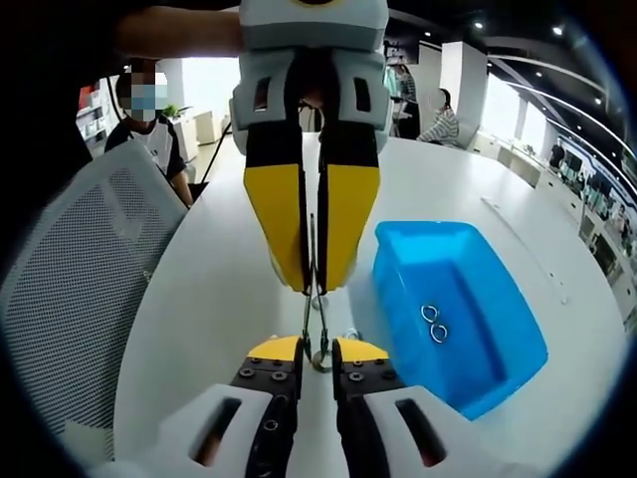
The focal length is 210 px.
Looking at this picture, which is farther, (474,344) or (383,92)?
(474,344)

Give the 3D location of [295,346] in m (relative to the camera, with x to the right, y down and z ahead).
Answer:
(-0.012, 0.050, 0.094)

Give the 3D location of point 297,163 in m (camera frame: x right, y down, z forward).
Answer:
(-0.008, -0.029, 0.072)

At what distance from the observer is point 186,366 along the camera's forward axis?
121mm

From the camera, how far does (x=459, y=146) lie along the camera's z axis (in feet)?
5.318

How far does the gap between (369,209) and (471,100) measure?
457.6 cm

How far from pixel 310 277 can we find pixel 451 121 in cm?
221.7

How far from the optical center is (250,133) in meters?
0.074

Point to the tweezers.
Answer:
(314, 287)

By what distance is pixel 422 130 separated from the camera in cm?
187.6

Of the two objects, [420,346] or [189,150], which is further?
[189,150]

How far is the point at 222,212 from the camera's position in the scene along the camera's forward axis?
28.0 cm

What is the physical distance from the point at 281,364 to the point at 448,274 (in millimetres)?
200

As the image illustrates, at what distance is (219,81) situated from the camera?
2.882 m

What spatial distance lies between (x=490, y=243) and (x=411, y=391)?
0.305m

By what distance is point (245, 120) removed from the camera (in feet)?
0.244

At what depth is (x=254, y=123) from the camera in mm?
74

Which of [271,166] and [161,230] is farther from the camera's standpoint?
[161,230]
